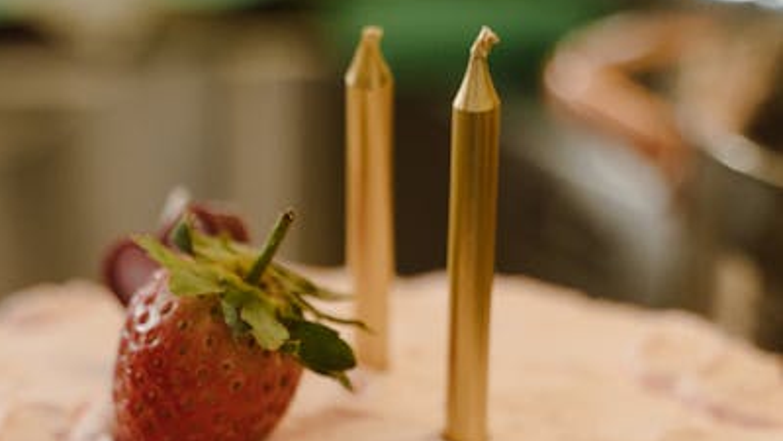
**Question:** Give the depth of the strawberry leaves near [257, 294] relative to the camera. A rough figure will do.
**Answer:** 0.40 m.

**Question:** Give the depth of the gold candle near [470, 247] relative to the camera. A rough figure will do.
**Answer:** 0.41 m.

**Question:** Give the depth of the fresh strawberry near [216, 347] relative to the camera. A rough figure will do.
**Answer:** 0.40 m.

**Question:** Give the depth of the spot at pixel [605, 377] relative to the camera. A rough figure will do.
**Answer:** 0.46 m.

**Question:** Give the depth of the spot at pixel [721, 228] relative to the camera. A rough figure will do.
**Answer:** 0.53 m.

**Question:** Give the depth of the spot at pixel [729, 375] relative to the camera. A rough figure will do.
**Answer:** 0.46 m.

